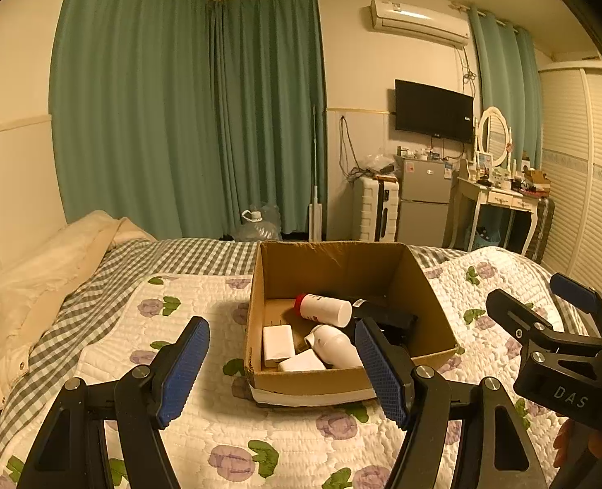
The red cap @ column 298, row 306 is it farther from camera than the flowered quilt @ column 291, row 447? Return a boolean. true
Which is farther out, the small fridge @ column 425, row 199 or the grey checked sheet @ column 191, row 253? the small fridge
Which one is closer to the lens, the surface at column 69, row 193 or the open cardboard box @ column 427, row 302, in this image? the open cardboard box @ column 427, row 302
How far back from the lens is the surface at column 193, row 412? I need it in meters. 0.22 m
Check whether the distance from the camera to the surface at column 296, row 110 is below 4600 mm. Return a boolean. true
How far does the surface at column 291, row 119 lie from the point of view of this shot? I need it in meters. 1.98 m
